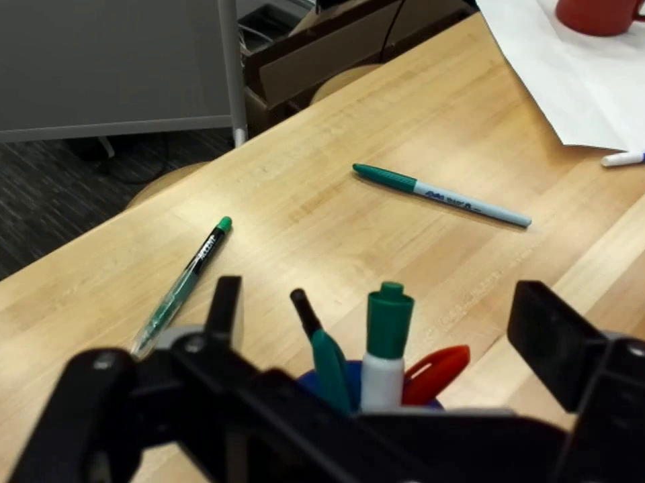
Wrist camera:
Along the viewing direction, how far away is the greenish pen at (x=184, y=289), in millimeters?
around 346 millimeters
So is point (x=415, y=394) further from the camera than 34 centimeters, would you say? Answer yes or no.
no
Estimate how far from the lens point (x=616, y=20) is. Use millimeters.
around 538 millimeters
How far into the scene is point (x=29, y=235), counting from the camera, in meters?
around 1.695 meters
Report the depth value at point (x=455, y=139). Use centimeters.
around 45.7 centimeters
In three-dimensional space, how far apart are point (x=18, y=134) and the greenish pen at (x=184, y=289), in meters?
around 1.358 meters
